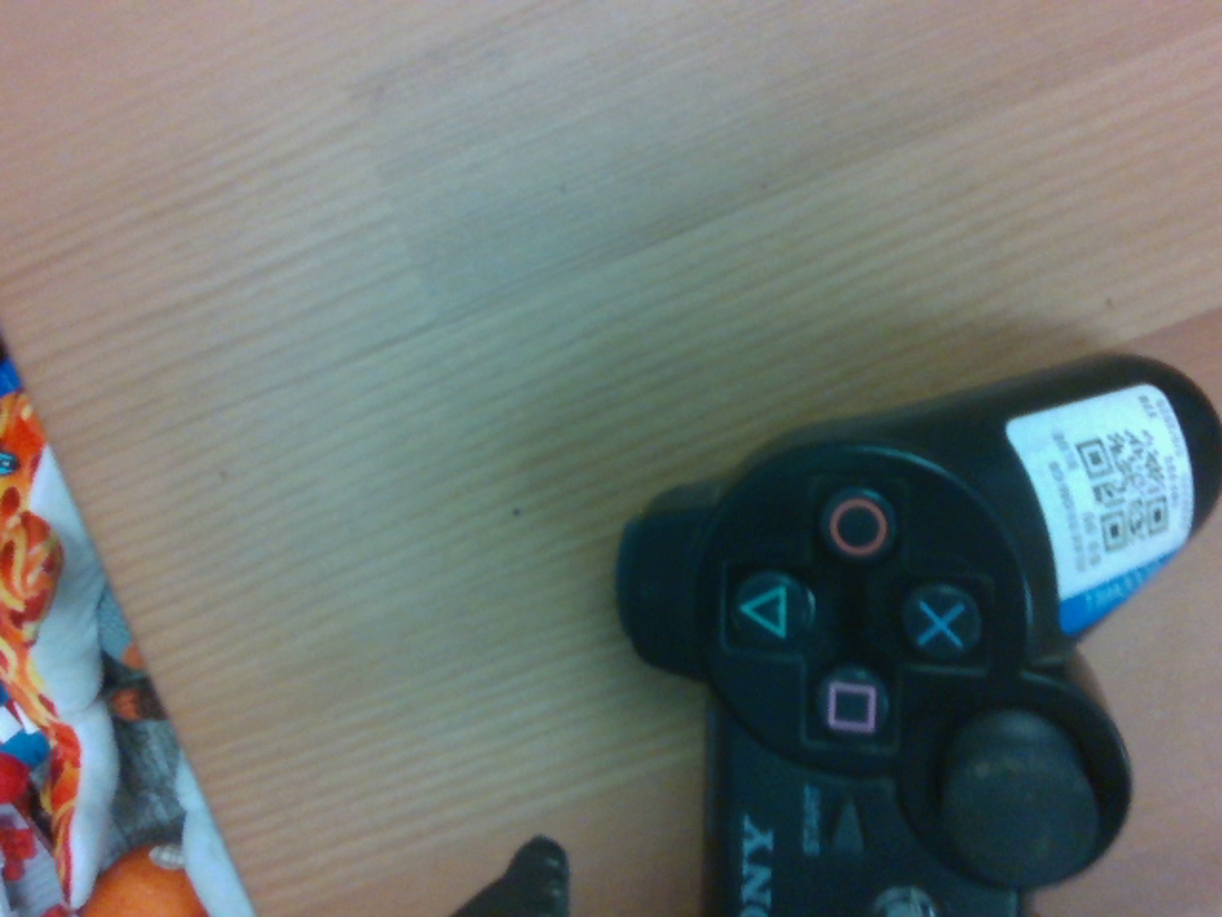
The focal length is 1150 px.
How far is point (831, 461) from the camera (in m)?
0.15
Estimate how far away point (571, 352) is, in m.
0.22
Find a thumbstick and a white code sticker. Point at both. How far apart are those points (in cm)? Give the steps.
Thumbstick: at (1022, 797), depth ~ 15.0 cm
White code sticker: at (1106, 486), depth ~ 16.2 cm
Difference across the image ~ 4.3 cm
Depth difference = 16.2 - 15.0 = 1.2 cm
Distance = sqrt(difference across the image**2 + depth difference**2) = sqrt(4.3**2 + 1.2**2) = 4.5 cm
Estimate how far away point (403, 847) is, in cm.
22.8
